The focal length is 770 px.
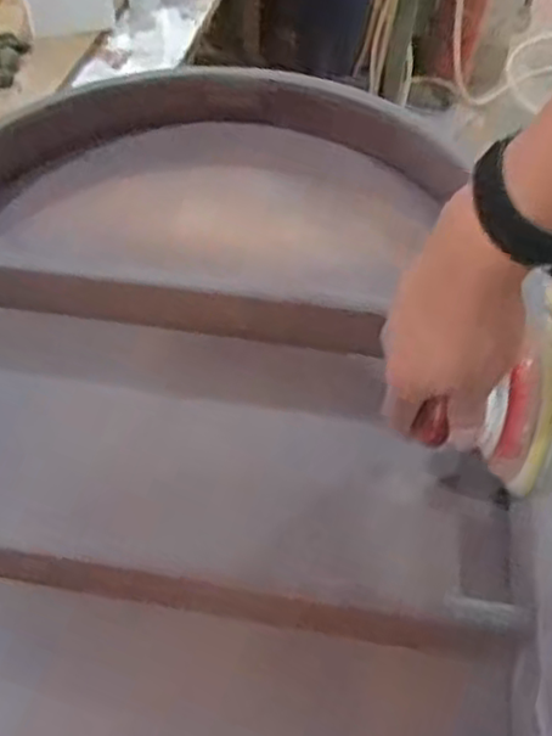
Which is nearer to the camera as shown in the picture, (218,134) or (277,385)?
(277,385)

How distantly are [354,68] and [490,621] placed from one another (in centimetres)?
185.5

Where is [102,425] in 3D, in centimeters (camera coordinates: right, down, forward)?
(-14.7, 4.9, 65.1)

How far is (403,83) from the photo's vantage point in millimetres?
2128

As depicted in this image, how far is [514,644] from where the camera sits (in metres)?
0.483

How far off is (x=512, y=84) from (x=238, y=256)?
2.018 metres

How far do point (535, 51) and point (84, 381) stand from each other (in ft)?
7.726

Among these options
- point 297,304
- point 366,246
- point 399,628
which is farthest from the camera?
point 366,246

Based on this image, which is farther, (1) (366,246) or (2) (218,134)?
(2) (218,134)

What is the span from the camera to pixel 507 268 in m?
0.419

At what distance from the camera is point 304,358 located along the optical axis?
2.262 feet

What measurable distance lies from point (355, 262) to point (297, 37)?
5.203 feet

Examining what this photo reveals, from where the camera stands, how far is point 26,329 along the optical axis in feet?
2.322

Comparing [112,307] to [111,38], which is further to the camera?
[111,38]

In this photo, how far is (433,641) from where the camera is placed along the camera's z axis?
0.509 meters

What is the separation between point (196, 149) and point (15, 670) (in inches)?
22.31

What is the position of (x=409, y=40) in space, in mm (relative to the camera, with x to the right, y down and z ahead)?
(342, -844, 2031)

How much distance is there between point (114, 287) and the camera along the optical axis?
0.688 m

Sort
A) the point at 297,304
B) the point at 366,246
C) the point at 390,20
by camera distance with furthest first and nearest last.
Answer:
the point at 390,20 → the point at 366,246 → the point at 297,304

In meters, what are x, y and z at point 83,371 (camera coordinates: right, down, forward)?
(-0.171, 0.003, 0.679)

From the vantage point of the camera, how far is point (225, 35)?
211.9 cm

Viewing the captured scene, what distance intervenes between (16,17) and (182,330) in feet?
2.558

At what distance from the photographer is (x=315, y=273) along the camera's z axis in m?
0.739
